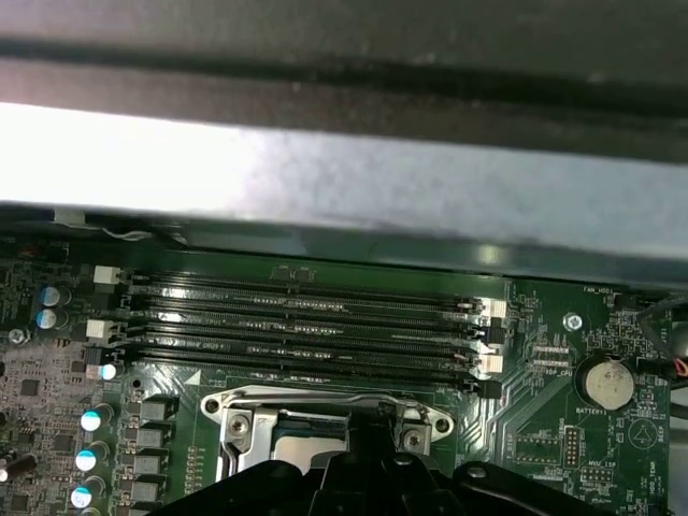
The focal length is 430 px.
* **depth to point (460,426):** 17.6 cm
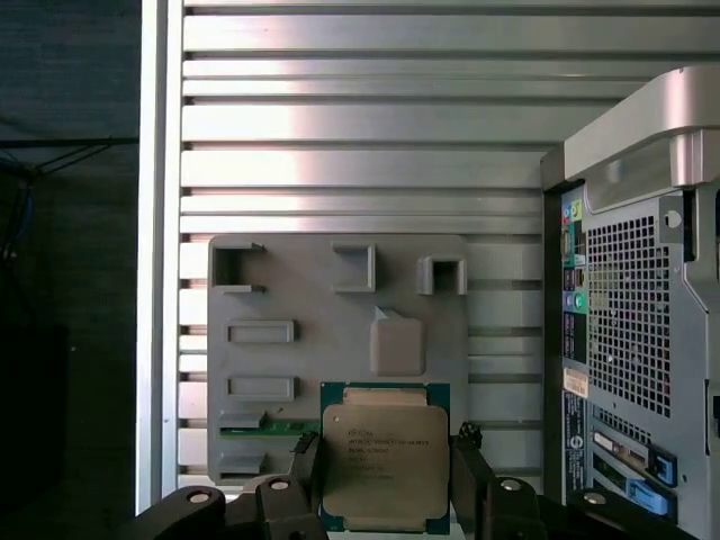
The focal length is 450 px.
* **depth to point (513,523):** 9.4 cm
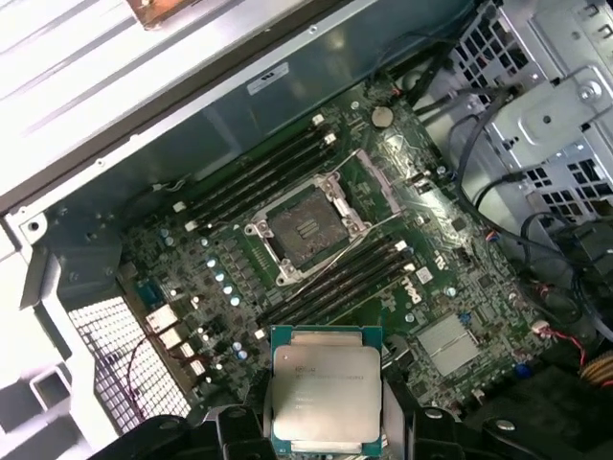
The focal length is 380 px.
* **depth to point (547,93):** 27.4 cm
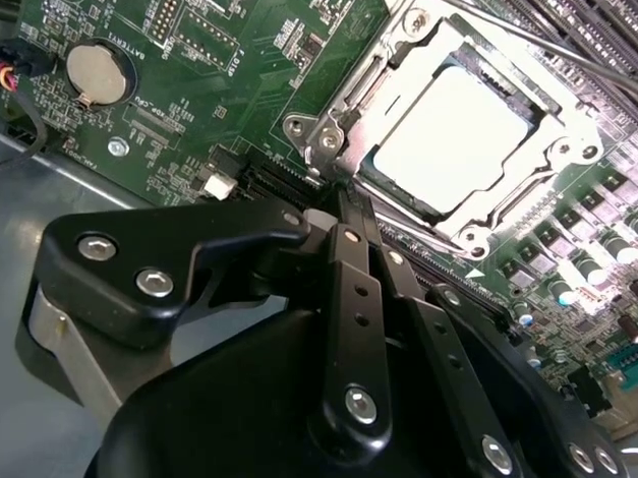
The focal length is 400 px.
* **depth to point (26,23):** 13.4 cm
